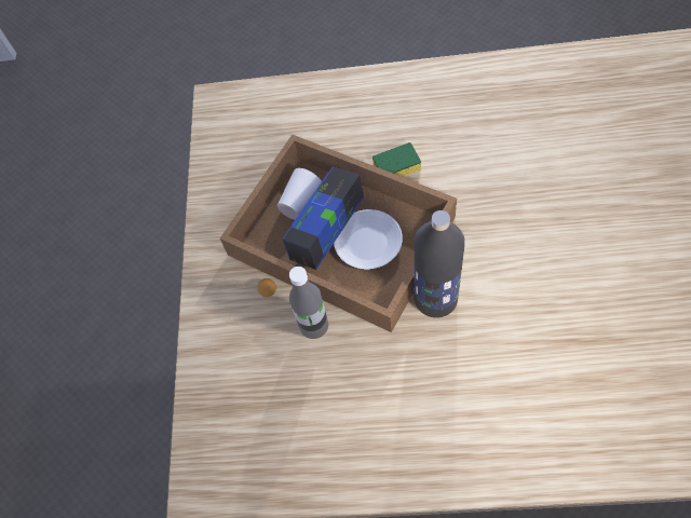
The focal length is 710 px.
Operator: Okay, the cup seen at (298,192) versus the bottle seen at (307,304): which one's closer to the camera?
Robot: the bottle
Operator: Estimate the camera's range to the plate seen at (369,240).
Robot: 1.52 m
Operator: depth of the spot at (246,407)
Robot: 1.38 m
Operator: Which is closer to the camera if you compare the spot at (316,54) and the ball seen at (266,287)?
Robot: the ball seen at (266,287)
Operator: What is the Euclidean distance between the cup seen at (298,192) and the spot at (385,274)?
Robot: 0.26 m
